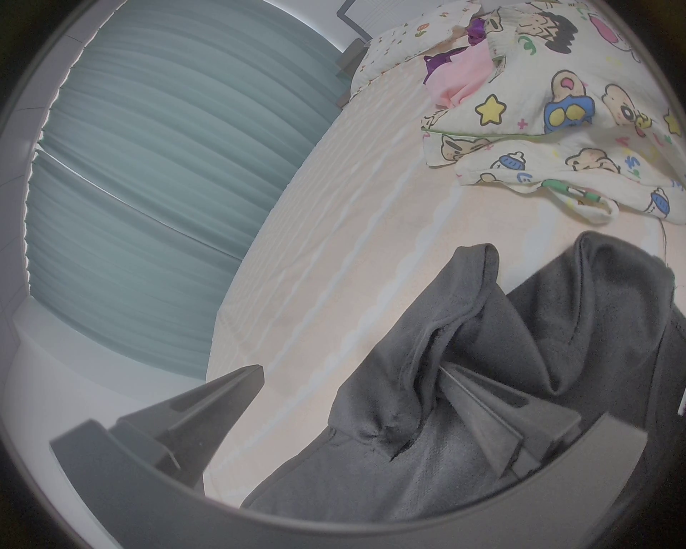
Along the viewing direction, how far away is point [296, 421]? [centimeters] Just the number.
16.7
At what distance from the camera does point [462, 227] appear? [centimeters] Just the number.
12.4
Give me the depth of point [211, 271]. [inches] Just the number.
49.6
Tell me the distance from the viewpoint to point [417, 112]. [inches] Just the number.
9.2
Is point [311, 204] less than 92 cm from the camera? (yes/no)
yes
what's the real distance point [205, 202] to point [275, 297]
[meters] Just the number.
1.158
